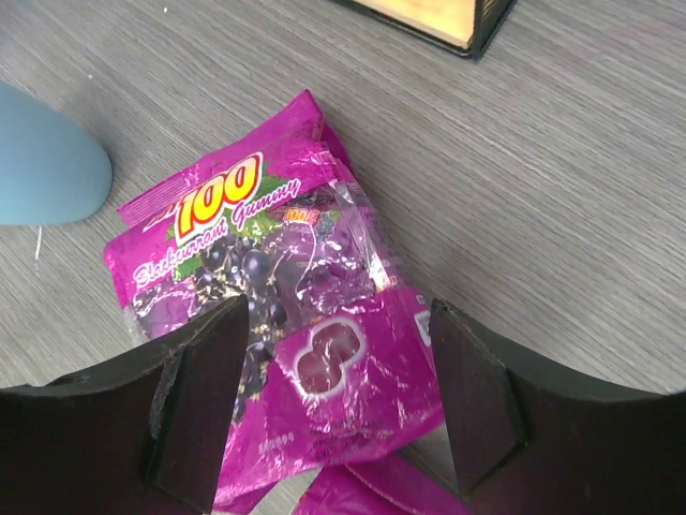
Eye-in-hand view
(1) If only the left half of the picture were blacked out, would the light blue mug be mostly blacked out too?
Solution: yes
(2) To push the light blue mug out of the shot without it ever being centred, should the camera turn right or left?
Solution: right
